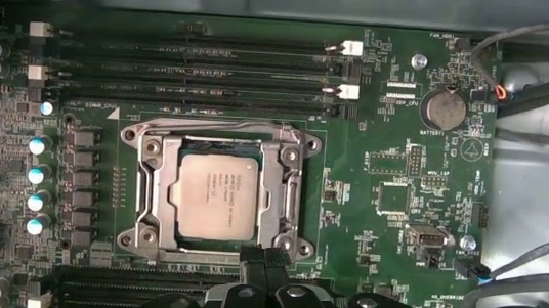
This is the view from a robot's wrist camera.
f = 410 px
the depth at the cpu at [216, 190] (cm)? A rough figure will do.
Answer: 21 cm
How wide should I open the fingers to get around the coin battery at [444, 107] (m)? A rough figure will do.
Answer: 0.02 m
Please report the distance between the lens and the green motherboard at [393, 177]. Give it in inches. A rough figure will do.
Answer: 9 in
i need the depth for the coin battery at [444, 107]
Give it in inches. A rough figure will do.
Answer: 8 in
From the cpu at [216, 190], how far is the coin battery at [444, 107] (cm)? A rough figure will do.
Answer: 12 cm
